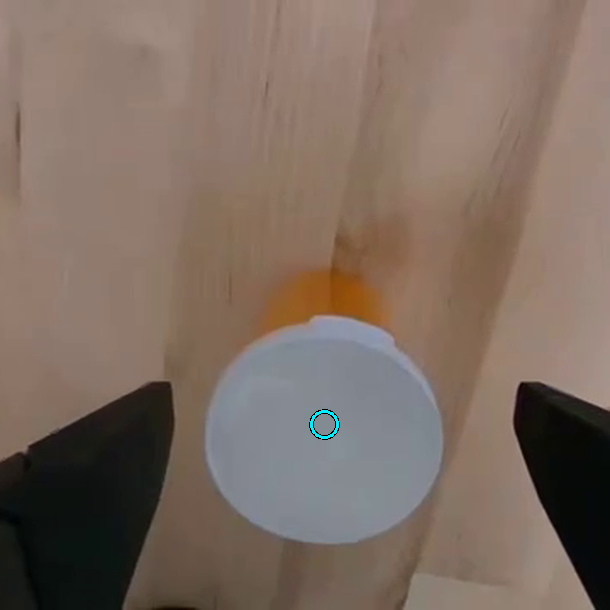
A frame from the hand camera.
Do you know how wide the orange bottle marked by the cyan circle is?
4.3 centimetres
